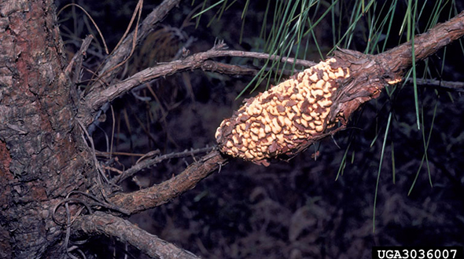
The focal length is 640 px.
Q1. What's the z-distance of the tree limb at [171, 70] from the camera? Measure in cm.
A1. 41.4

